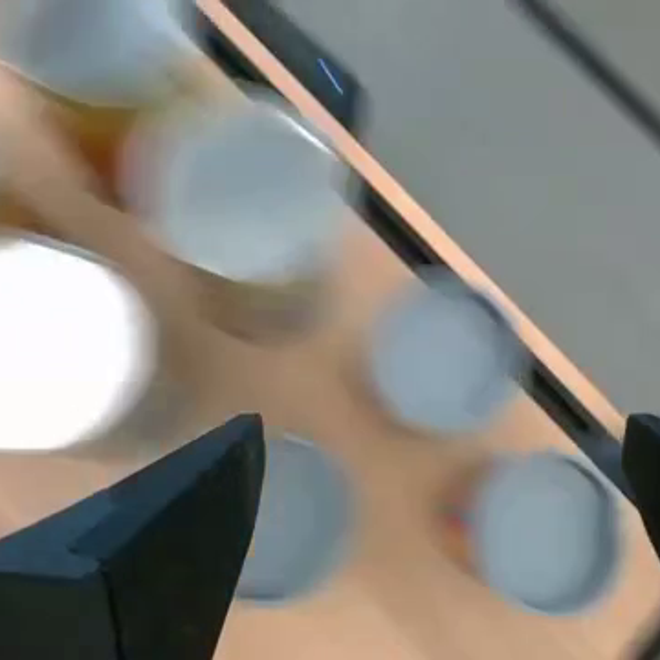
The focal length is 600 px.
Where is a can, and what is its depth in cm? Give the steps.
Location: (530, 510)
Edges: (520, 454), (541, 612)
Span in pixels = sqrt((541 - 520)^2 + (612 - 454)^2) = 159 px
Actual span ≈ 6.1 cm
Depth = focal length * actual span / span in pixels = 600 * 6.1 / 159 = 23.0 cm
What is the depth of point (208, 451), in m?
0.088
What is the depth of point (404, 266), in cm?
31.6
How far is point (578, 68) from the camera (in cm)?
145.0
